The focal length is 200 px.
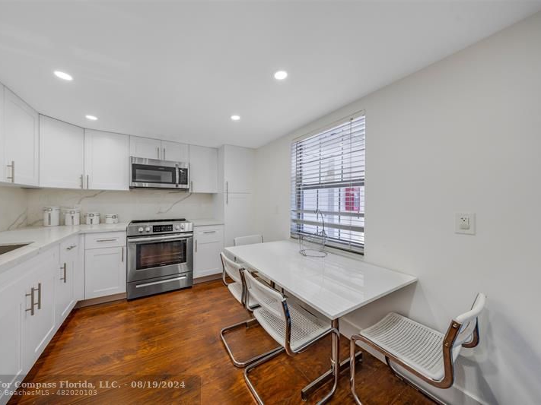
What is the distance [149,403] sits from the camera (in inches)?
49.2

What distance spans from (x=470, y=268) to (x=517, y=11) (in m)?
1.38

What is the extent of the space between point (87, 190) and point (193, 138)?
168 centimetres

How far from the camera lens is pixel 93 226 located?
2558mm

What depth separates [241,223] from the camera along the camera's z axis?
341cm

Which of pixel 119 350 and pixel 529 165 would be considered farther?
pixel 119 350

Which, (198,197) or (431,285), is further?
(198,197)

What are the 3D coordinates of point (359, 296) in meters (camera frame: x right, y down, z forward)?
(0.52, 0.56, 1.24)

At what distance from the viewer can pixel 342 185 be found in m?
2.15

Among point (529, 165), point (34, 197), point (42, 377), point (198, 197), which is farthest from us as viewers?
point (198, 197)

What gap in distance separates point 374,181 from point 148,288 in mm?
2943

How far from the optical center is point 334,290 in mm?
1310

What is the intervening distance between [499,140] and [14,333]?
3.09 m

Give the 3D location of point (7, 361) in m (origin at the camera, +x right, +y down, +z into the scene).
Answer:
(-1.55, 0.93, 1.08)

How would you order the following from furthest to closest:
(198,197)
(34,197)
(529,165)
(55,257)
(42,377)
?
(198,197) > (34,197) > (55,257) > (42,377) > (529,165)

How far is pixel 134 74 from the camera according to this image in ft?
4.74

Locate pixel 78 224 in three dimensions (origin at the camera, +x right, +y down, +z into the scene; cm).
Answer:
(-258, 29, 252)

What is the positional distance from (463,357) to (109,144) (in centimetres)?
405

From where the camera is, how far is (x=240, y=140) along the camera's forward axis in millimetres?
3062

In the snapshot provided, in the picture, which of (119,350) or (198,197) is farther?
(198,197)

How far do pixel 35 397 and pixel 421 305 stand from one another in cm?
268

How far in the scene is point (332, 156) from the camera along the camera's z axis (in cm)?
223

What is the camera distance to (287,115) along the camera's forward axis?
223 cm
